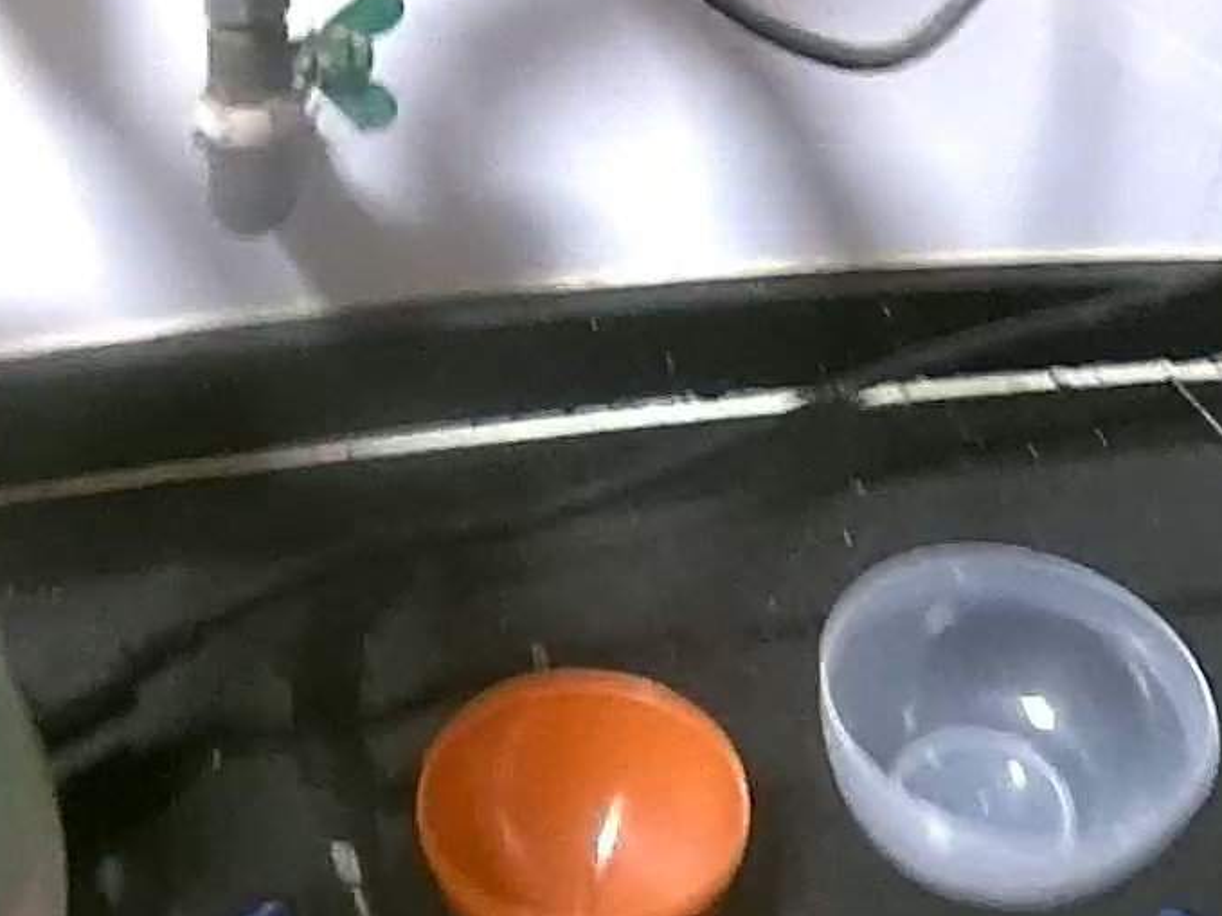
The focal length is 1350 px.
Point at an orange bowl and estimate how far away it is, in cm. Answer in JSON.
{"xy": [585, 808], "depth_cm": 28.3}
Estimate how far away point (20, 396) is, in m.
0.347
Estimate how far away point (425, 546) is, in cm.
35.8
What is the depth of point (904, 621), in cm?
31.1
